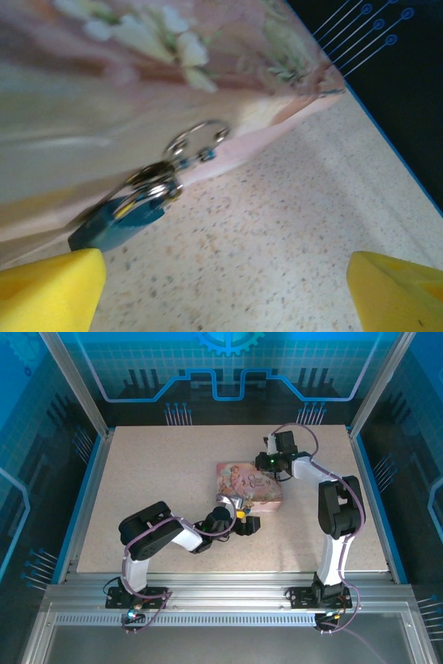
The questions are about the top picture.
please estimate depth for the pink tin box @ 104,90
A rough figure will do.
2 in
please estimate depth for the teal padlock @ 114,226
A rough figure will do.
3 in
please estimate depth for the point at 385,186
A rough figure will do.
14 in
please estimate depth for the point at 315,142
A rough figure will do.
11 in
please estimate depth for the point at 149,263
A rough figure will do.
5 in
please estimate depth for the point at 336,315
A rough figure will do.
7 in
